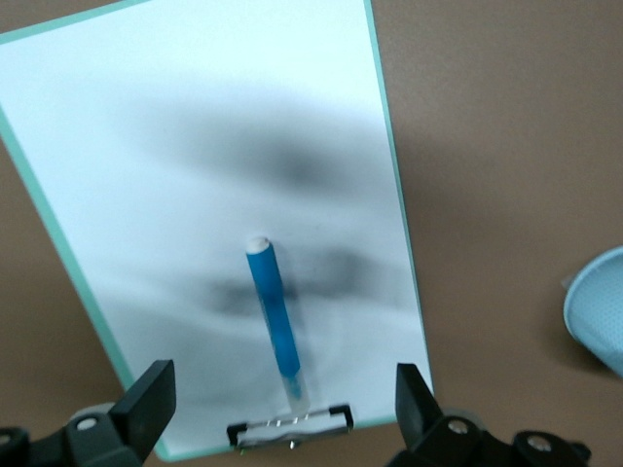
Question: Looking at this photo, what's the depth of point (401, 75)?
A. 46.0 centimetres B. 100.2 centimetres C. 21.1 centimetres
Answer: C

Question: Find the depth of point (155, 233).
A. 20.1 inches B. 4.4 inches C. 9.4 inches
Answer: C

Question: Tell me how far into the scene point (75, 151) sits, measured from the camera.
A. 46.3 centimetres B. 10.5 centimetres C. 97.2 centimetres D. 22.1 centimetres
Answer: D

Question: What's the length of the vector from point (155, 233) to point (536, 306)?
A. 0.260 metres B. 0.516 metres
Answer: A

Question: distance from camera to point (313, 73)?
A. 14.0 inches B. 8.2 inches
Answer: B

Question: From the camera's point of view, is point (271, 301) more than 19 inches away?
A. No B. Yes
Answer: A

